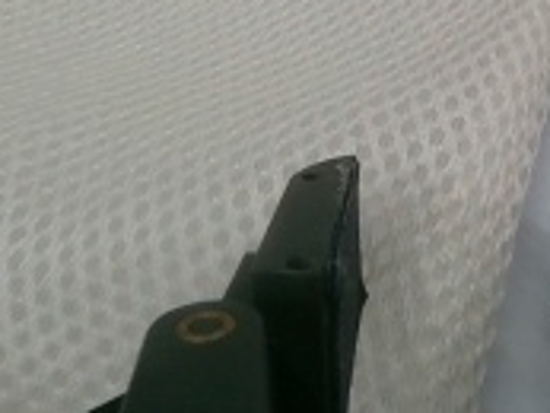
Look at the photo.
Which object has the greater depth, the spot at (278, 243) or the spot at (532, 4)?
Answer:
Farther: the spot at (532, 4)
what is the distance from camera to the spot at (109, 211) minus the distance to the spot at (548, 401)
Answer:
It's 2.1 cm deeper.
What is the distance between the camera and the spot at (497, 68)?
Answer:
Around 12.6 cm.
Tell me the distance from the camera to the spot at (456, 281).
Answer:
Approximately 10.5 cm.
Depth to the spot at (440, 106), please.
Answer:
The camera is 12.3 cm from the spot at (440, 106).
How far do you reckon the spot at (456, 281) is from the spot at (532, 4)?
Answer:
It comes to 6.5 cm.
